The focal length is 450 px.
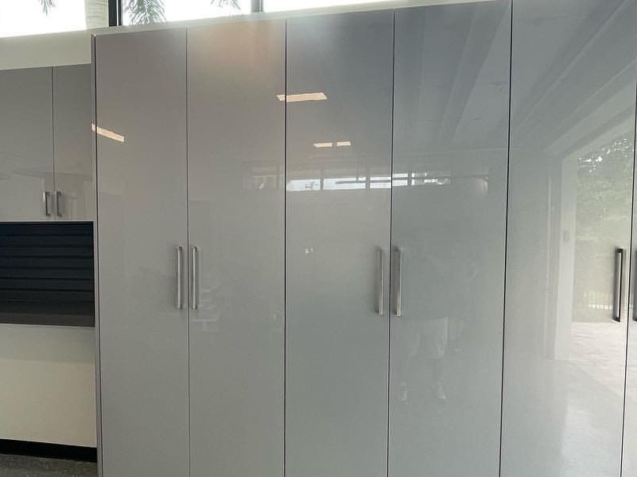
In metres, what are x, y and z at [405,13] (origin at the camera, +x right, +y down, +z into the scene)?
(0.39, -1.00, 2.10)

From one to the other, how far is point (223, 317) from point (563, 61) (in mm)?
1900

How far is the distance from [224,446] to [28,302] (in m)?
1.76

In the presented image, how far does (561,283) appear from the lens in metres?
1.91

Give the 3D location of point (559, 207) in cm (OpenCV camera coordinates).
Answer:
(103, -12, 192)

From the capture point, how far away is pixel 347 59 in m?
2.13

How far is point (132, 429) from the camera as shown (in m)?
2.30

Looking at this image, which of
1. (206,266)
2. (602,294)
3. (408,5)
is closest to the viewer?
(602,294)

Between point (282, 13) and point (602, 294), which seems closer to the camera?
point (602, 294)

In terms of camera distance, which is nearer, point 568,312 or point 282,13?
point 568,312

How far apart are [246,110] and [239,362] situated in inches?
48.2

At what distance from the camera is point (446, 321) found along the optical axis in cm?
199

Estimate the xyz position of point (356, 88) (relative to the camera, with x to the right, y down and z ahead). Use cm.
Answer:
(17, -67, 211)

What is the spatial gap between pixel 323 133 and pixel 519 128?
85 cm

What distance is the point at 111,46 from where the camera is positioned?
7.86 feet

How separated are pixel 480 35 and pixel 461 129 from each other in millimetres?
413

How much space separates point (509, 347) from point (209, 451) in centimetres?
155

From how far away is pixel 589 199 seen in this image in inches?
74.8

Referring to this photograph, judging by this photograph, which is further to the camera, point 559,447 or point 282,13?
point 282,13

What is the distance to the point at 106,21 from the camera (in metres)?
3.12

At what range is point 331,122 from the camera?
2122 millimetres

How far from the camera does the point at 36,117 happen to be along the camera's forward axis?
276 centimetres

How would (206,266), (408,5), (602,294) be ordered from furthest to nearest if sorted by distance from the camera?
(408,5), (206,266), (602,294)
